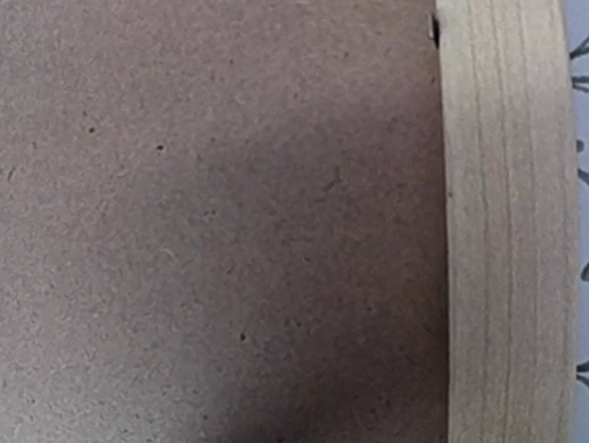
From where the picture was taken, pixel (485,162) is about 82 mm away.
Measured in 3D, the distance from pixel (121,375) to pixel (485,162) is 76 mm.
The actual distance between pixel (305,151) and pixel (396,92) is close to 19 mm.
